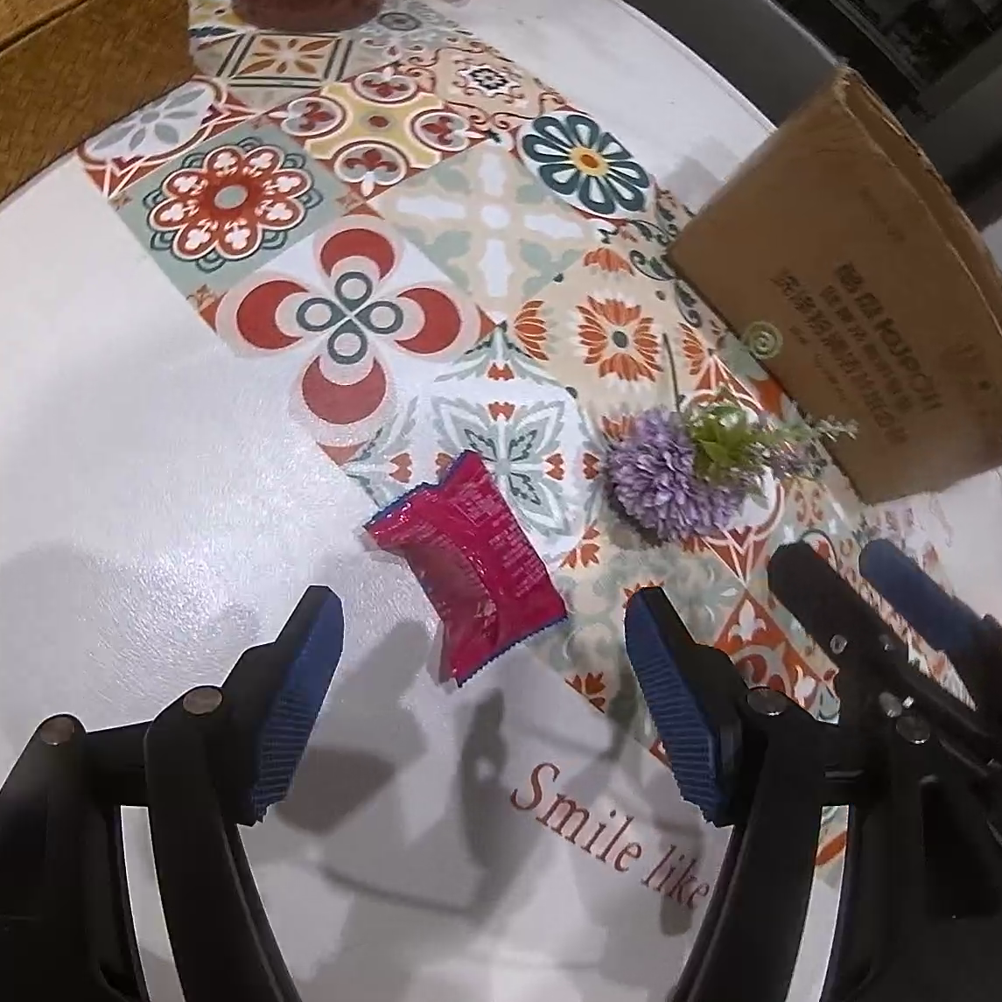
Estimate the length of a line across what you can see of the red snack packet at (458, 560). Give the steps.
True size ≈ 6.9 cm
Endpoints: (415, 488), (510, 648)
Apparent size = √((510 − 415)² + (648 − 488)²) = 186 px
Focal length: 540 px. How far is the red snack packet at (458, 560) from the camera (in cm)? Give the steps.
Distance = focal length × true size ÷ apparent size = 540 × 6.9 ÷ 186 = 20.0 cm
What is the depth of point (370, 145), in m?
0.253
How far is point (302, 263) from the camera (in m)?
0.222
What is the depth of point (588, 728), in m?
0.208
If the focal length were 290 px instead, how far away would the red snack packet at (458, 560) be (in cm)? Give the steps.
Distance = focal length × true size ÷ apparent size = 290 × 6.9 ÷ 186 = 10.8 cm
